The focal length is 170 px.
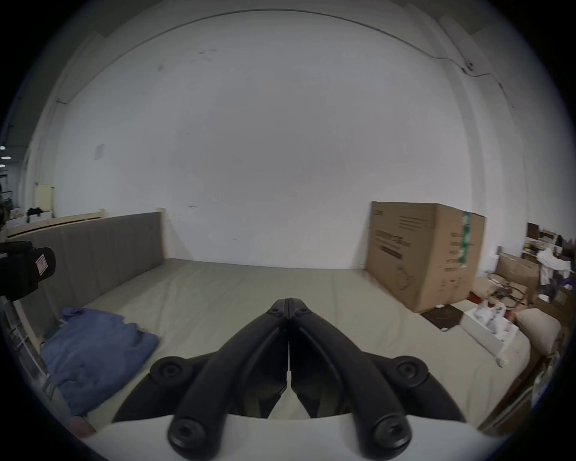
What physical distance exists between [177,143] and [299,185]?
0.973 metres

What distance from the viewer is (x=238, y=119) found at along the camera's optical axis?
99.8 cm

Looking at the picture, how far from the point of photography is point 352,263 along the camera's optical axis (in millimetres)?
1190

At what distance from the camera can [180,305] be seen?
57.5 cm

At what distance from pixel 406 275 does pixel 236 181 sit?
3.778 ft

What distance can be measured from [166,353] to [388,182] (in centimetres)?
153.0

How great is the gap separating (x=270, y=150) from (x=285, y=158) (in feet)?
0.381

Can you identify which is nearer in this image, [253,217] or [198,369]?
[198,369]

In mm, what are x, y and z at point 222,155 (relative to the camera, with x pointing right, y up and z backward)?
(-449, 517, -1037)

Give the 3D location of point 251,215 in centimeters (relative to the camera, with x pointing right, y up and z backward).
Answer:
(-24.1, 10.1, -111.1)

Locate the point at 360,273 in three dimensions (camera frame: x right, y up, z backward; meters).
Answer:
(0.501, -0.294, -1.084)

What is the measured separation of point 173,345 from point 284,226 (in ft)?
2.996

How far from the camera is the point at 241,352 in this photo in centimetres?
5.6

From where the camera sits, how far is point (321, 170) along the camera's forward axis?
1081 millimetres

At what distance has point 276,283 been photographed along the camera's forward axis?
0.899 meters

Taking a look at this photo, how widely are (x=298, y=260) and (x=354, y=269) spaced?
0.413 m

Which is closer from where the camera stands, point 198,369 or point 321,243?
point 198,369

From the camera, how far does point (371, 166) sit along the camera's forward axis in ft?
3.550

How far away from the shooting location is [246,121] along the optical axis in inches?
39.51

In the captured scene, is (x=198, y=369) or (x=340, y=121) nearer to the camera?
(x=198, y=369)

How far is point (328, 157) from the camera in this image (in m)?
1.067
